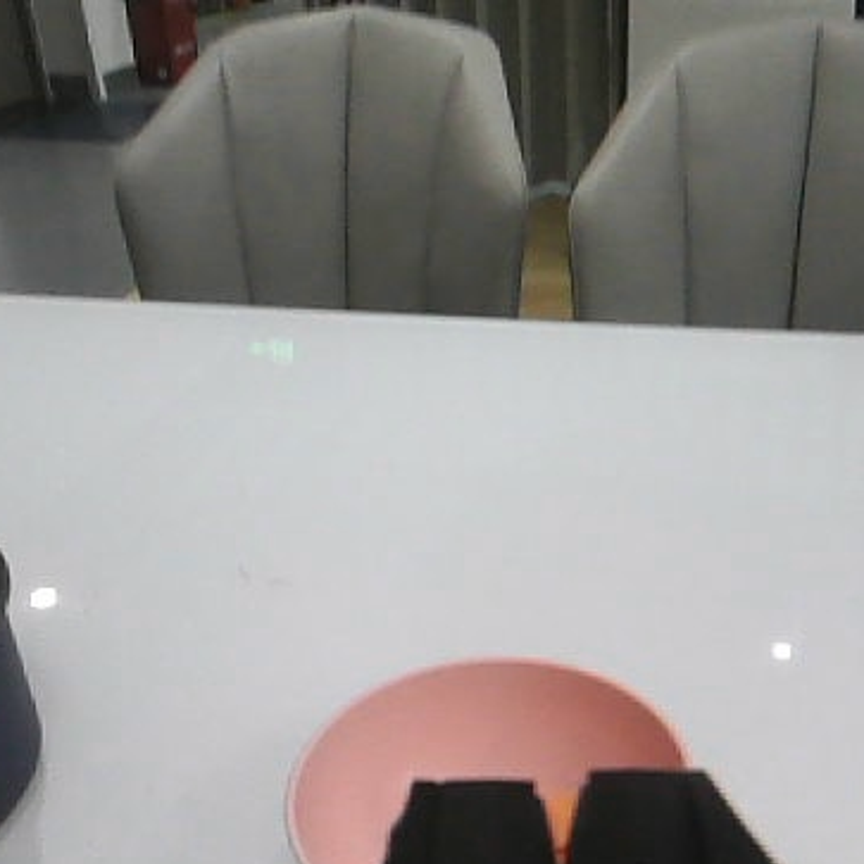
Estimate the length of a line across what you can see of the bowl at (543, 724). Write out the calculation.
True size ≈ 13.4 cm
Opposite edges: (289, 830), (635, 695)
Apparent size = sqrt((635 - 289)^2 + (830 - 695)^2) = 371 px
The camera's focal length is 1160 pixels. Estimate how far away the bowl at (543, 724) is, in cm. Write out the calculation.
Distance = focal length * true size / apparent size = 1160 * 13.4 / 371 = 41.9 cm
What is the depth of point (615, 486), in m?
0.685
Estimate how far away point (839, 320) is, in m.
1.305
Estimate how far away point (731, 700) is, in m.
0.514
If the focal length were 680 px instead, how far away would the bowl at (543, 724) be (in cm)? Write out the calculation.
Distance = focal length * true size / apparent size = 680 * 13.4 / 371 = 24.6 cm
